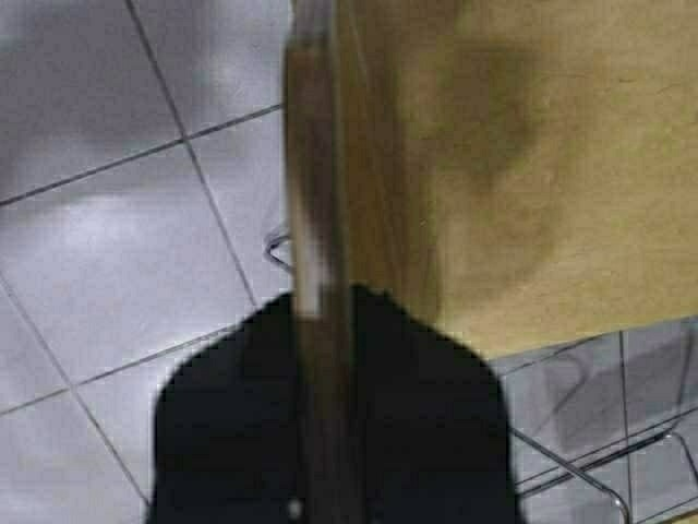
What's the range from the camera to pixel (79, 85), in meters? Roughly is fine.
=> Approximately 0.81 m
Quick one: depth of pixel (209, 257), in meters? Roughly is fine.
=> Approximately 0.95 m
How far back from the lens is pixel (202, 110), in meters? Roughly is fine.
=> Approximately 0.85 m
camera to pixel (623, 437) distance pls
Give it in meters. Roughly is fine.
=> Approximately 1.30 m
